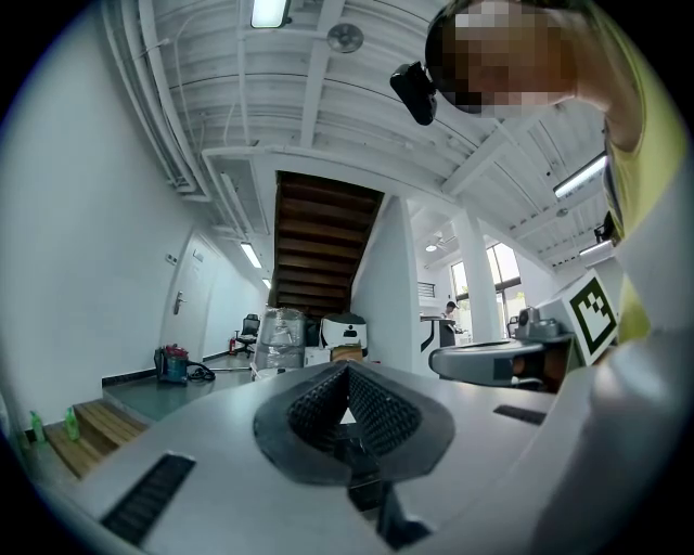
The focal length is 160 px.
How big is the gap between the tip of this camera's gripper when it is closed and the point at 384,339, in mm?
1772

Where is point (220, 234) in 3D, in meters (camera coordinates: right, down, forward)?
(-2.405, -0.831, 2.613)

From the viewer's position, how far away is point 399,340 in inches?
57.15

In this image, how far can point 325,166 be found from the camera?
1.44 metres

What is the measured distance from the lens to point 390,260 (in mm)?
1826

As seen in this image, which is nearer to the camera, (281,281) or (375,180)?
(375,180)

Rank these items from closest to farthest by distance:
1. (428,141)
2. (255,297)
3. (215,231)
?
1. (428,141)
2. (215,231)
3. (255,297)

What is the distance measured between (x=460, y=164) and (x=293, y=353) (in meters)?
2.92

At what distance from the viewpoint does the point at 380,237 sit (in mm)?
2159

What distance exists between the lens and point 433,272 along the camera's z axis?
6322 millimetres

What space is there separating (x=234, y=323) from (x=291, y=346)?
3.25 meters

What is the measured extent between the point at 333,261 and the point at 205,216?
233.2 cm

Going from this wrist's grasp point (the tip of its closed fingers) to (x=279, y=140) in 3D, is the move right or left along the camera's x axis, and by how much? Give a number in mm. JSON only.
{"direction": "left", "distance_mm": 721}

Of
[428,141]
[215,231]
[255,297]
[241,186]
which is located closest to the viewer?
[428,141]

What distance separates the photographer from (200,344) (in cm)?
226.8

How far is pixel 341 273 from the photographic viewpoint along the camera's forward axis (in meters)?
2.69

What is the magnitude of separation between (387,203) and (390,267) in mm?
915

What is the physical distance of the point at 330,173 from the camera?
1526 mm

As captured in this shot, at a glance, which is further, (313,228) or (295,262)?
(295,262)

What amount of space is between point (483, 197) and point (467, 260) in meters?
1.09

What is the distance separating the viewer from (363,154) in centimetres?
145.2

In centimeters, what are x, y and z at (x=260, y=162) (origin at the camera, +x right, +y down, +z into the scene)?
(-87.7, -118.8, 134.8)

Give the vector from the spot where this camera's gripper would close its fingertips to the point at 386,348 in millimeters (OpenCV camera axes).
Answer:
(417, 701, 1532)

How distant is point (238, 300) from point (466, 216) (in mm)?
5272

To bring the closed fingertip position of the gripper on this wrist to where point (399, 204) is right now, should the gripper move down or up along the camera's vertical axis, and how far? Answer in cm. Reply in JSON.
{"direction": "up", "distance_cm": 91.2}

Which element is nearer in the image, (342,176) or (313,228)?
(342,176)

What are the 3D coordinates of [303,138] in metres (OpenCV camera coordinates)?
(-0.396, -1.274, 1.189)
